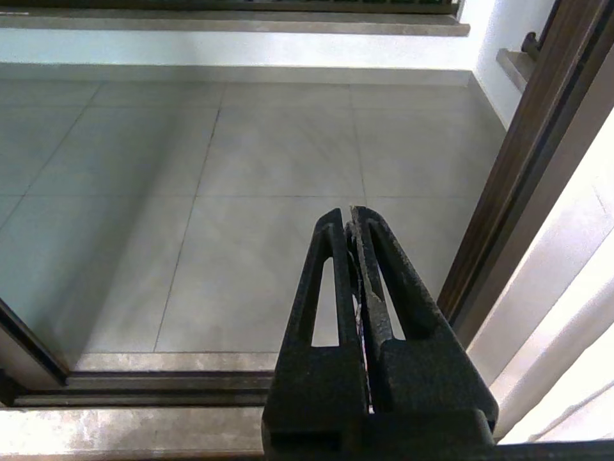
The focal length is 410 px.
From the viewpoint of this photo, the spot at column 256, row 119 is 1.73 m away.
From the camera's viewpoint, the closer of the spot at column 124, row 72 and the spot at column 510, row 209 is the spot at column 510, row 209.
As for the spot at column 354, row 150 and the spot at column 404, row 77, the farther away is the spot at column 404, row 77.
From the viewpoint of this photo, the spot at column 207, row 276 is 1.20 m away.
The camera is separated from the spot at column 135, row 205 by 1.38 m.
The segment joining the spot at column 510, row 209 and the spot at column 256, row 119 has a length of 1.35 m.
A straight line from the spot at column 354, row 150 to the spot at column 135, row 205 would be 0.83 m long.
